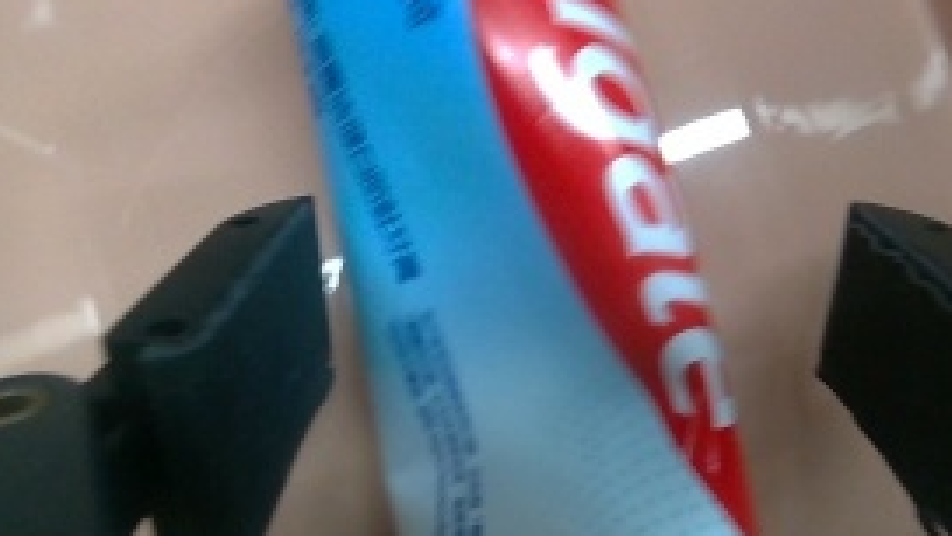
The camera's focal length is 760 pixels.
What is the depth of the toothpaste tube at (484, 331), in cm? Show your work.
True size ≈ 3.9 cm
Opposite edges: (368, 355), (701, 287)
Size in pixels = sqrt((701 - 368)^2 + (355 - 287)^2) = 340 px
Distance from the camera = focal length * true size / size in pixels = 760 * 3.9 / 340 = 8.7 cm
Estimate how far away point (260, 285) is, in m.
0.087
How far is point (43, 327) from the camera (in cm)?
11.5
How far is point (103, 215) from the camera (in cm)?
11.7
